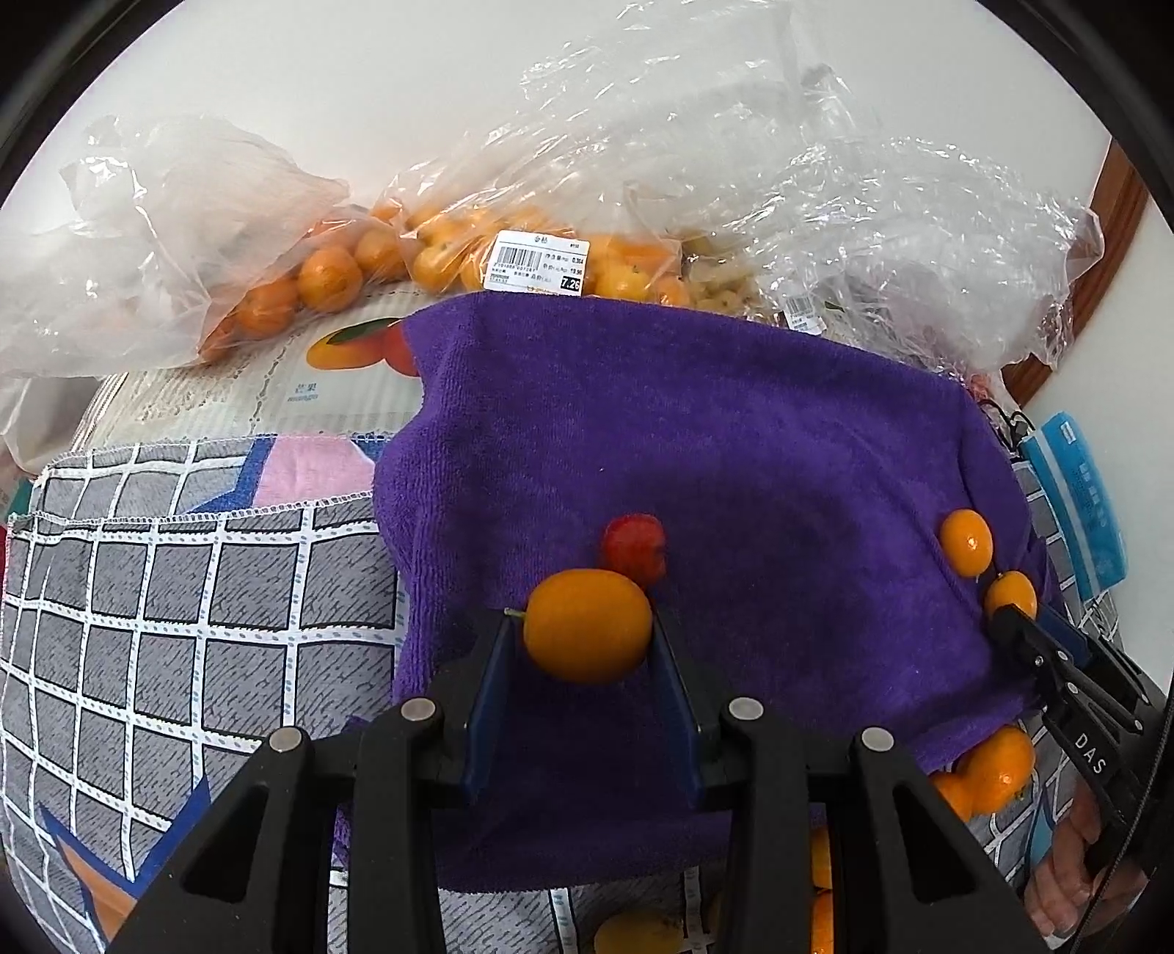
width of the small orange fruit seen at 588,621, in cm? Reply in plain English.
The width of the small orange fruit seen at 588,621 is 3.2 cm.
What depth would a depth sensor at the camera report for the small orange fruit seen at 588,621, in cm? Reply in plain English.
The image puts the small orange fruit seen at 588,621 at a depth of 10.5 cm.
